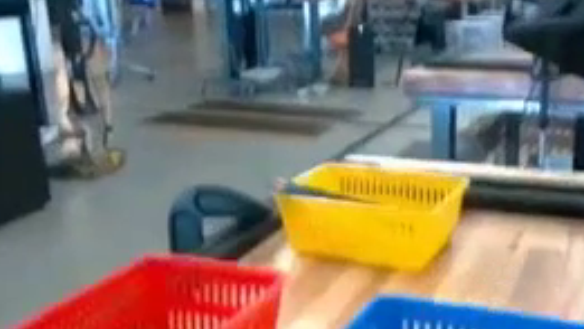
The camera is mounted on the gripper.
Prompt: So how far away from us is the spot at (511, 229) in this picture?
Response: approximately 69 cm

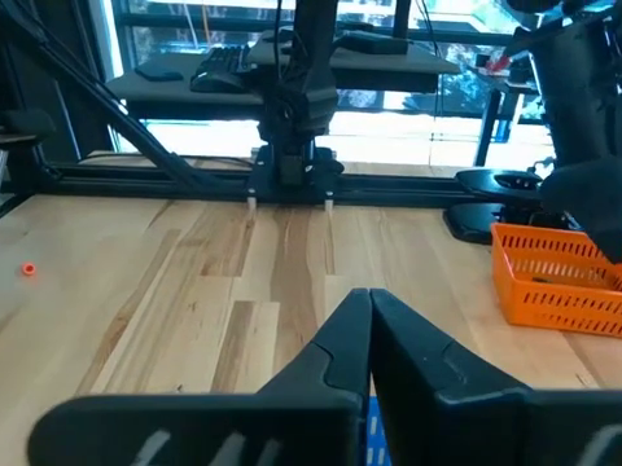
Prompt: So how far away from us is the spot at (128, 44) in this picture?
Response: approximately 343 cm

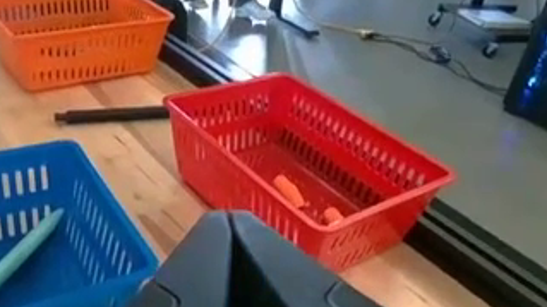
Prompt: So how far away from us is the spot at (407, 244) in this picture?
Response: approximately 37 cm

